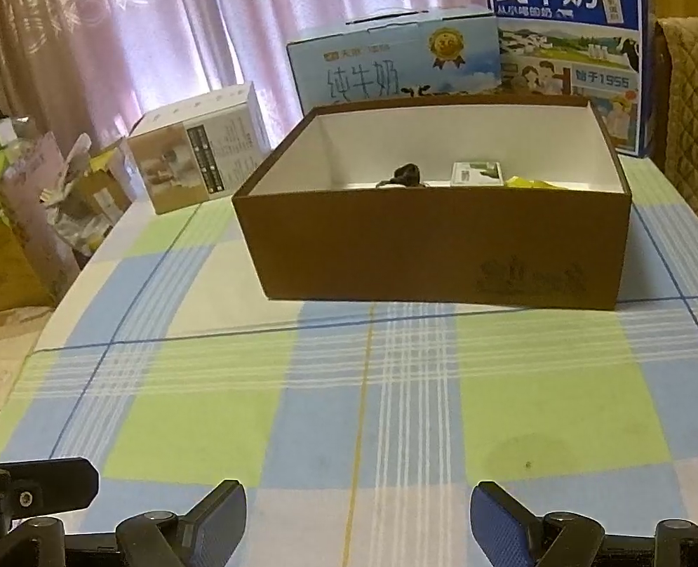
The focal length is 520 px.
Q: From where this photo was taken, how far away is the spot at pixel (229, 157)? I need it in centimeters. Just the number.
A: 72.4
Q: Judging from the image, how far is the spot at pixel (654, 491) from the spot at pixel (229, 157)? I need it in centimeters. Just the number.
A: 65.6
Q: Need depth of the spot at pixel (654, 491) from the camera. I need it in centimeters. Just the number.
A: 28.1
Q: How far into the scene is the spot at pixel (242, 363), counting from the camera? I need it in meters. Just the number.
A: 0.466
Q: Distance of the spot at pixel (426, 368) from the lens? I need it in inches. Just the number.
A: 16.4
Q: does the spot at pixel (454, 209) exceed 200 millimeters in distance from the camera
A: yes
